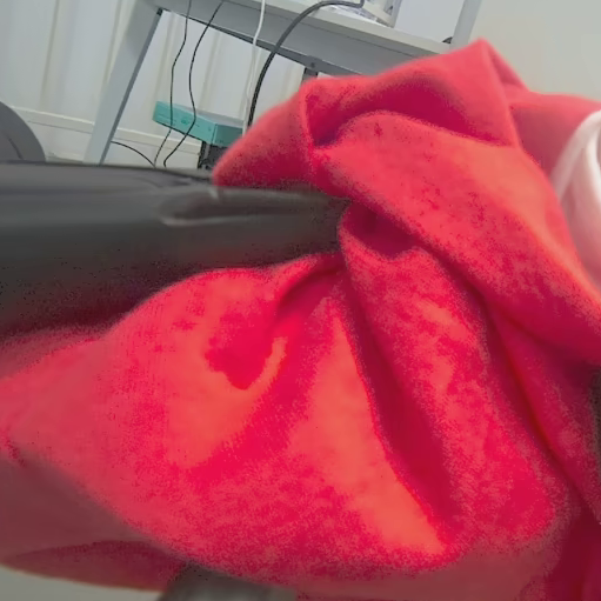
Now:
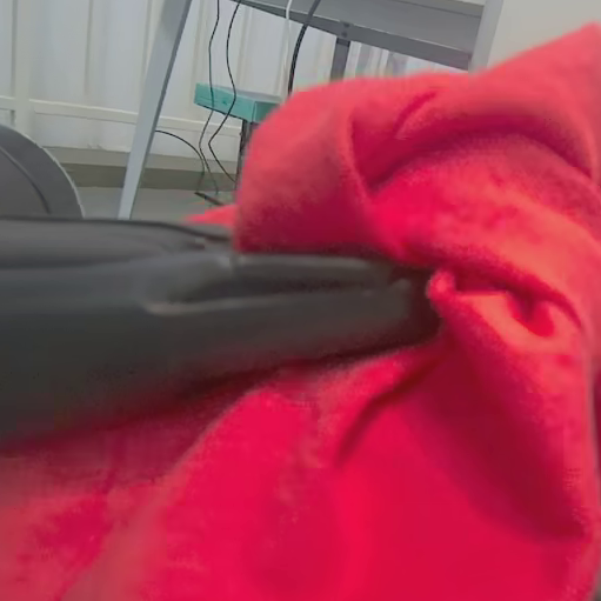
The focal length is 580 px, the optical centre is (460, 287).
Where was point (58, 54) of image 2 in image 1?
[15, 58]
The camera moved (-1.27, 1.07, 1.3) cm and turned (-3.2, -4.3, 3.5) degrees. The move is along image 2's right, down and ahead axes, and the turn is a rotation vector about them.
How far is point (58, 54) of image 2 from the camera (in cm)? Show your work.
In image 1: (15, 58)
Lens distortion: too large to triangulate
Estimated depth ≈ 171.7 cm
